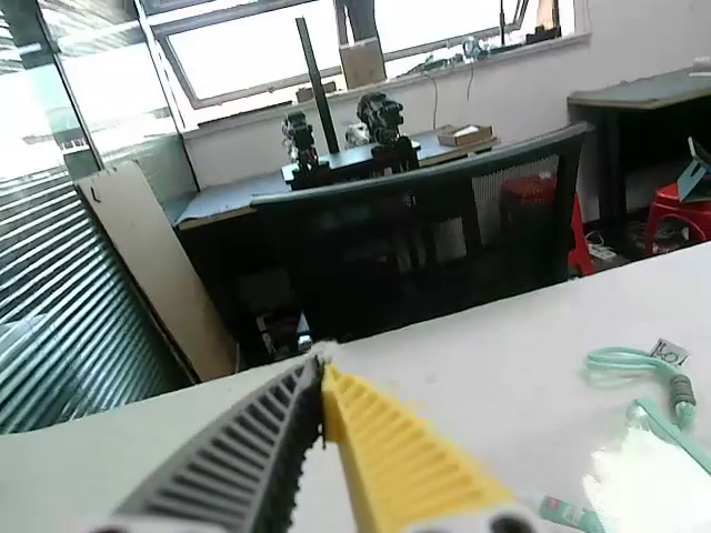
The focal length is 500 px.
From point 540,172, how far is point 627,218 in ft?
5.85

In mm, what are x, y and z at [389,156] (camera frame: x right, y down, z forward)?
(88, -288, 1326)

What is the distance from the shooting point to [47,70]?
3.512 ft

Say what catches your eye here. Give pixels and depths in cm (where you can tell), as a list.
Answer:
- cord (629, 359)
- dark chair (422, 244): 72.5 cm

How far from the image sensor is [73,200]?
3.240 ft

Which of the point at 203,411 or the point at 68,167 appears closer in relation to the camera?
the point at 203,411

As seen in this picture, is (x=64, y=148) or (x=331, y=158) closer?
(x=64, y=148)

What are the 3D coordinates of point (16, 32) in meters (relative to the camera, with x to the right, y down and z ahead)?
(-0.668, -0.456, 0.978)

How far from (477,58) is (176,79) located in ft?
4.04

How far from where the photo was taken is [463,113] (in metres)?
2.14

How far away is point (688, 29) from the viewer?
2149mm

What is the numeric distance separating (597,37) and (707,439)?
86.70 inches

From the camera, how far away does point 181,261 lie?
4.624ft

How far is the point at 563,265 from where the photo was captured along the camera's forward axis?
2.617 ft

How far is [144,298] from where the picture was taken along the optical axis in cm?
110.8

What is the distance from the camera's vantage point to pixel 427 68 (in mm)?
2070

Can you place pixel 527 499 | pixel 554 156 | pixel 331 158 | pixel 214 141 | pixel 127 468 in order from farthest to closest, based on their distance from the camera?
pixel 214 141, pixel 331 158, pixel 554 156, pixel 127 468, pixel 527 499

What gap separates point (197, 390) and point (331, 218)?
0.902 ft
